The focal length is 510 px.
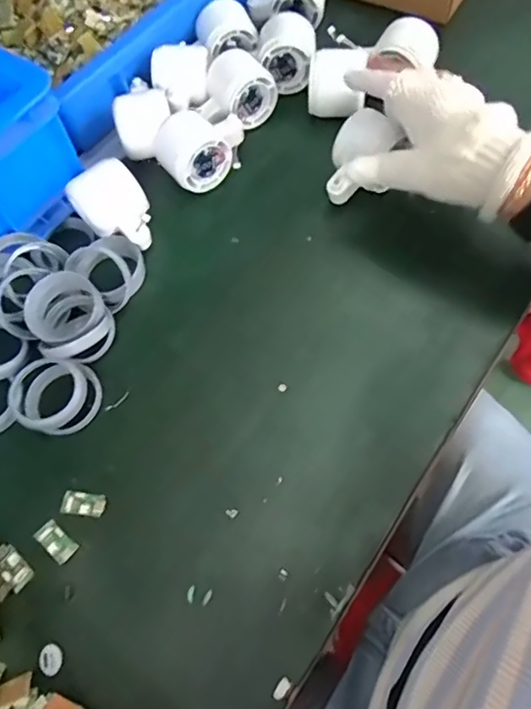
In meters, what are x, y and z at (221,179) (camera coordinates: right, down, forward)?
(-0.043, -0.172, 0.498)

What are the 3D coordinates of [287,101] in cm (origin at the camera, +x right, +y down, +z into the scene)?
(2.4, -26.9, 53.9)

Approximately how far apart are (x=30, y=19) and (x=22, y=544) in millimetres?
567

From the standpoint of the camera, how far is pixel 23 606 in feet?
1.137

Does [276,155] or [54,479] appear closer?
[54,479]

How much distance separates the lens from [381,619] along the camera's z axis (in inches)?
16.87

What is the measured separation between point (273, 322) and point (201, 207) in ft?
0.479

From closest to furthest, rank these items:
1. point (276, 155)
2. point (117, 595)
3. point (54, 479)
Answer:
point (117, 595)
point (54, 479)
point (276, 155)

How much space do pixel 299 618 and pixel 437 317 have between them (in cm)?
25.0

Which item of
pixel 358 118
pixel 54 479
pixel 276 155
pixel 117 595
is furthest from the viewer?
pixel 276 155

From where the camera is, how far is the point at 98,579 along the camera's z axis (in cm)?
35.1

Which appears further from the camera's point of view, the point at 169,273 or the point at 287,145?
the point at 287,145

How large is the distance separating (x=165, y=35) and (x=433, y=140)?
317 mm

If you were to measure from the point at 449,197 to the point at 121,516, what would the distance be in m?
0.342

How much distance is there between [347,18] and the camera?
23.89 inches

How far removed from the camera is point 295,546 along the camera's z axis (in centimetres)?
34.9

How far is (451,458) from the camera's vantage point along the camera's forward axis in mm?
537

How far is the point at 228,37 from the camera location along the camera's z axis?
527 millimetres

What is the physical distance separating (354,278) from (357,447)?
149mm

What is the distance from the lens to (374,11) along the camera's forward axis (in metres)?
0.603

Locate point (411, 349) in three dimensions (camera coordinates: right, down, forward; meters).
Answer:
(0.117, -0.004, 0.405)

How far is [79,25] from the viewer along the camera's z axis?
55.6 centimetres

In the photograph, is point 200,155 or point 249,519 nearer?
point 249,519
